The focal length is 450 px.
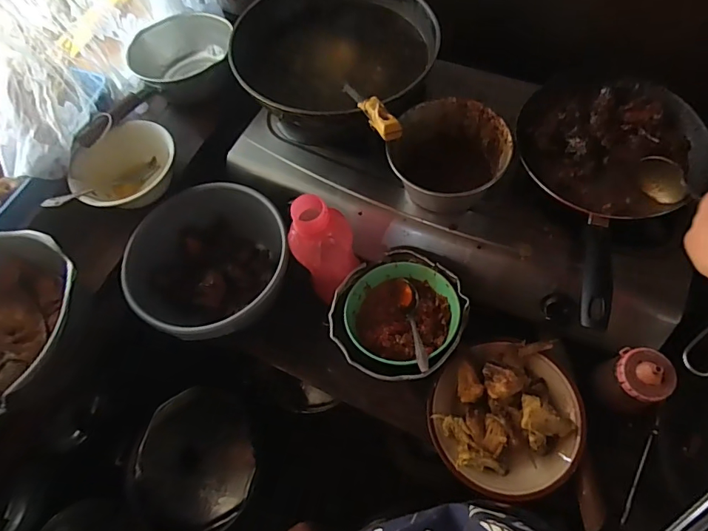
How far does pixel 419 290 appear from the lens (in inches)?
26.37

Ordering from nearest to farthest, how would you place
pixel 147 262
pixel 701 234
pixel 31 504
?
pixel 701 234 → pixel 147 262 → pixel 31 504

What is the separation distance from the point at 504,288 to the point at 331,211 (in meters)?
0.269

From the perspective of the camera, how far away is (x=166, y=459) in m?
1.272

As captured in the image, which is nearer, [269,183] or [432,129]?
[432,129]

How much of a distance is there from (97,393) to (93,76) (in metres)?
0.963

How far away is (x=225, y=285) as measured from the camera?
730 mm

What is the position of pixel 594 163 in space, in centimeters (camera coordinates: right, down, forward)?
(32.2, -13.5, 58.1)

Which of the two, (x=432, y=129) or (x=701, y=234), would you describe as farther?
(x=432, y=129)

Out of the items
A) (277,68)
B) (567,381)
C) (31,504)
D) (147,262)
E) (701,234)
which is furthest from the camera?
(31,504)

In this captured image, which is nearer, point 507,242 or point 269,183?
point 507,242

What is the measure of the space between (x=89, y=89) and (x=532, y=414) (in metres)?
0.775

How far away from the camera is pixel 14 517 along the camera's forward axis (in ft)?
3.879

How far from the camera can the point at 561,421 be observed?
1.883 feet

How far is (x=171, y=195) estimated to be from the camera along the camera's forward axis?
74.3cm

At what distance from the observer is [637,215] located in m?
0.563

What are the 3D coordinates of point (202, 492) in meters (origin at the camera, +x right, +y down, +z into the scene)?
(-0.372, 0.566, 1.161)

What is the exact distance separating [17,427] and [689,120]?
3.295 ft

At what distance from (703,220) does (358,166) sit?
0.464 m

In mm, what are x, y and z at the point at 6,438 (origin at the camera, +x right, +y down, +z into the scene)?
(-450, 225, 629)

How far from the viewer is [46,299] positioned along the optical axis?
2.159 ft

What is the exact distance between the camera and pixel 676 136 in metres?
0.611

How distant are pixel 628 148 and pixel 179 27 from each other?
0.781 meters
